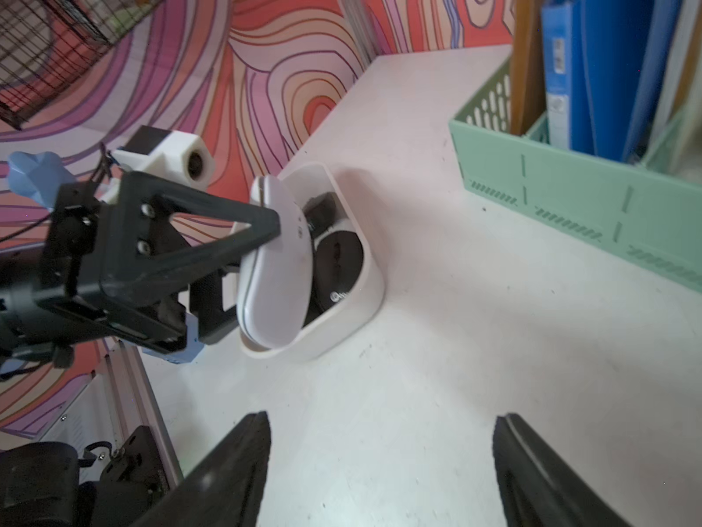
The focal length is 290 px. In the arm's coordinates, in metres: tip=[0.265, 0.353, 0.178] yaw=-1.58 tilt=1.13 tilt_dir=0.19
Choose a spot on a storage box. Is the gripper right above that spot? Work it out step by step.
Storage box: at (657, 220)
Where the gripper would land: (476, 468)
Error right in the image ≈ 0.153 m
Error up in the image ≈ 0.126 m
Image right, in the arm's axes = (cos(yaw), sin(yaw)) = (cos(-1.58), sin(-1.58)) = (-0.009, -1.000)
Image up, in the arm's axes = (-sin(yaw), cos(yaw)) = (1.000, -0.009)
Move = error right × image right + error up × image up = 0.153 × (-0.009, -1.000) + 0.126 × (1.000, -0.009) = (0.125, -0.154) m
Goal = tip + move = (0.265, 0.353) + (0.125, -0.154) = (0.390, 0.199) m
Distance to move = √(0.125² + (-0.154)²) = 0.198 m
Lined up (within 0.02 m)? 0.198 ≥ 0.02, so no
